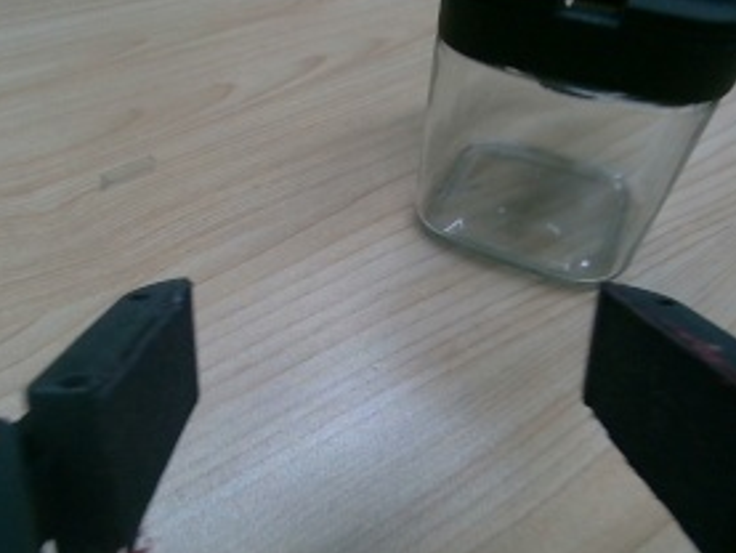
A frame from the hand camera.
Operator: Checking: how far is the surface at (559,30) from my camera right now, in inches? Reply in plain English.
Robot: Along the camera's viewing axis, the surface at (559,30) is 5 inches out.
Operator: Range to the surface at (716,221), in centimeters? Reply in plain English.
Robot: The camera is separated from the surface at (716,221) by 21 centimeters.
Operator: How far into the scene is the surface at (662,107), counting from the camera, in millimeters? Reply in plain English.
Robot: The distance from the camera to the surface at (662,107) is 143 millimeters.
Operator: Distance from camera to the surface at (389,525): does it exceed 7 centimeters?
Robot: yes
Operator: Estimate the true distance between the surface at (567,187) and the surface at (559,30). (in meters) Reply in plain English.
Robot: The surface at (567,187) and the surface at (559,30) are 0.05 meters apart.
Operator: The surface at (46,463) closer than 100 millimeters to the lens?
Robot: yes
